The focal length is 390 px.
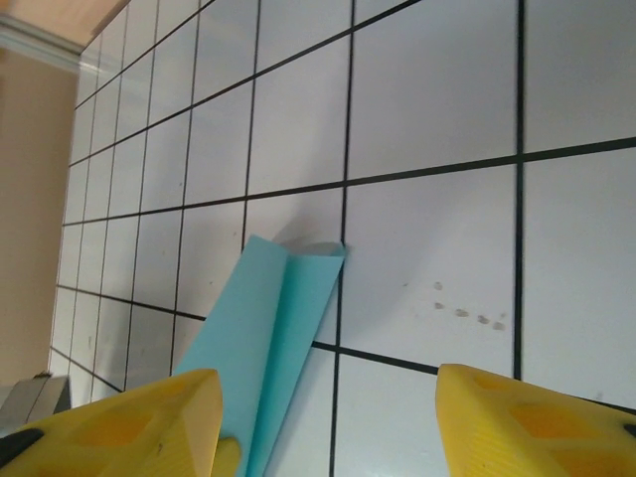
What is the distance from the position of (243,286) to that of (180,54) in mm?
311

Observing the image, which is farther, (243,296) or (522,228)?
(243,296)

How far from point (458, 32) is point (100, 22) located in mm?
655

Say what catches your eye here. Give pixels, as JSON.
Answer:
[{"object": "plane", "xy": [273, 328]}]

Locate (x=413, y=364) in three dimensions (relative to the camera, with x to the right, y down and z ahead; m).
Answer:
(0.049, 0.062, 0.199)

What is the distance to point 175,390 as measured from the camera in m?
0.079

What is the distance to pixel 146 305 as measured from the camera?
412 mm

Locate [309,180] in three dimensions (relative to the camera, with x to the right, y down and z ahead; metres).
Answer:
(-0.005, -0.042, 0.263)

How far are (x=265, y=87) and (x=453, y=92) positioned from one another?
0.159 meters

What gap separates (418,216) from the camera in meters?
0.205

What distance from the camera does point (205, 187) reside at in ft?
1.161

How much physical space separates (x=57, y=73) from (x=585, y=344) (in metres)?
0.890

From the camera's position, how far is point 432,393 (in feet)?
0.628

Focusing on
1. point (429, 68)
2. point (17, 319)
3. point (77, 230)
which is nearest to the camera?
point (429, 68)

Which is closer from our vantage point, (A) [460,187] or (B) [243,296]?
(A) [460,187]

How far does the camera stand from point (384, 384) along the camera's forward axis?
210 millimetres

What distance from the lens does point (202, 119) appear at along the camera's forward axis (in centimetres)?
36.7

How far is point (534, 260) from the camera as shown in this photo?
16.6 cm
